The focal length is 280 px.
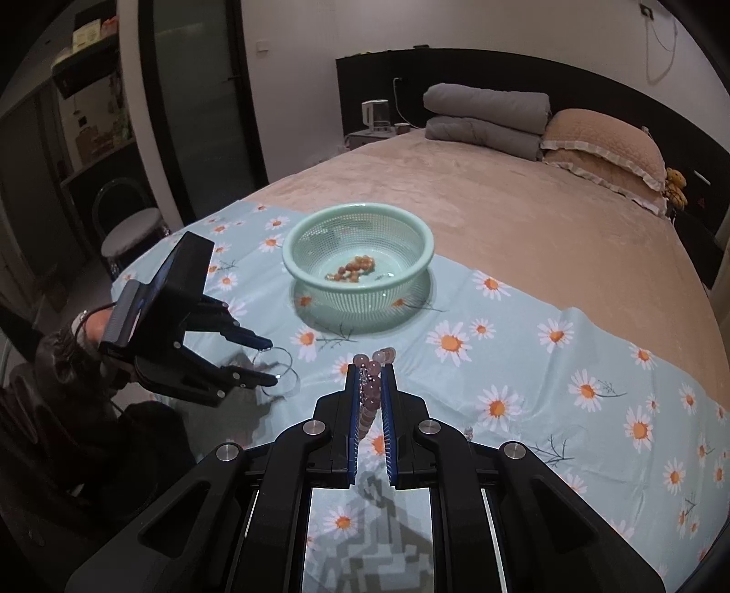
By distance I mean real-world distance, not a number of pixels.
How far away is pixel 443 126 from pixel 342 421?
1.486m

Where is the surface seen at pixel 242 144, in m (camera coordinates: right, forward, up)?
(-0.825, 1.550, 1.077)

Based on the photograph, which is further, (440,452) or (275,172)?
(275,172)

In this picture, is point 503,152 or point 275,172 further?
point 275,172

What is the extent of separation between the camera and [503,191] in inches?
26.91

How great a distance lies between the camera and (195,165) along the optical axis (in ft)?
4.510

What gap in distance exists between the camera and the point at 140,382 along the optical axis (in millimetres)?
167

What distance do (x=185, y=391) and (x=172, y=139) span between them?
1753 mm

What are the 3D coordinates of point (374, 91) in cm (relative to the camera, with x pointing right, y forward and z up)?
(7.9, 167.0, 158.8)

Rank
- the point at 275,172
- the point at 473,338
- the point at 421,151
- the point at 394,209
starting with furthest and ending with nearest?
the point at 275,172, the point at 421,151, the point at 394,209, the point at 473,338

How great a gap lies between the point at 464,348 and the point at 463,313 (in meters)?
0.060

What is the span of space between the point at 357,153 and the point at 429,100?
0.561 m

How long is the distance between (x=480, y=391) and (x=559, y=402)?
0.102 m

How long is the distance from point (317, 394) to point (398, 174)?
2.386 feet

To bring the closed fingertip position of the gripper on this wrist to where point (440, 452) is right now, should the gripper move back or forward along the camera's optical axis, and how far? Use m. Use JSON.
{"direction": "back", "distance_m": 0.061}

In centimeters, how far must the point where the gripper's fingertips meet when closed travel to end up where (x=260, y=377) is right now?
16.9

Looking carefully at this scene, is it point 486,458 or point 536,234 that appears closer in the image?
point 486,458

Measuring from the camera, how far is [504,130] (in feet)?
3.308

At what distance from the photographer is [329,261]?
466mm

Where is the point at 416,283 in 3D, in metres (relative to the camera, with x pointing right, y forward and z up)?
(0.080, 0.424, 0.031)

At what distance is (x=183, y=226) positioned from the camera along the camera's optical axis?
1491 millimetres

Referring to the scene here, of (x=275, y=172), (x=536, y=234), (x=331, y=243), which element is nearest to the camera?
(x=331, y=243)

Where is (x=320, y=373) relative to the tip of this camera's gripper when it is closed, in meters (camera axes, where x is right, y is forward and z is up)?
(-0.053, 0.193, -0.046)

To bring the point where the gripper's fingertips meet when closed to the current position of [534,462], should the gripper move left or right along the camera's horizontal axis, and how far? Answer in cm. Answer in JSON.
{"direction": "right", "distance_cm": 4.5}

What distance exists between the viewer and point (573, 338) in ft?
0.982

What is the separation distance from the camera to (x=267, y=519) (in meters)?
0.045

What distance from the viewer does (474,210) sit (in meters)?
0.594
